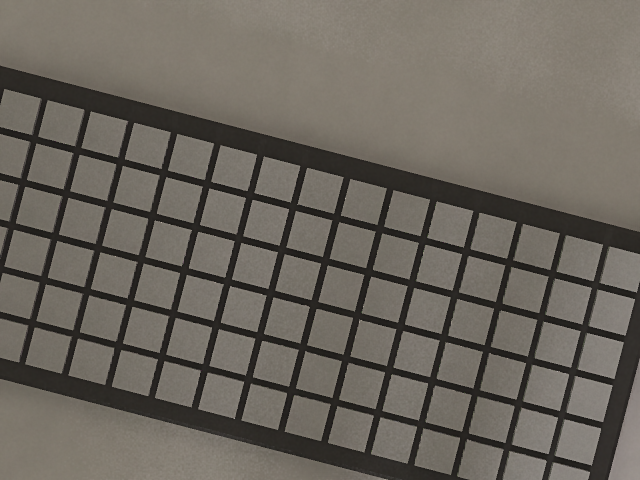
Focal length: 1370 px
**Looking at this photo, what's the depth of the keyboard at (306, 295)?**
The depth is 22.9 inches.

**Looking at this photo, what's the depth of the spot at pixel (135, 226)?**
The depth is 22.9 inches.

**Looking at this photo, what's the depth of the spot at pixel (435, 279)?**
The depth is 22.9 inches.

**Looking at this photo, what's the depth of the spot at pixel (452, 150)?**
The depth is 23.6 inches.

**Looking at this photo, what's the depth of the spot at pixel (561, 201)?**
The depth is 23.6 inches.

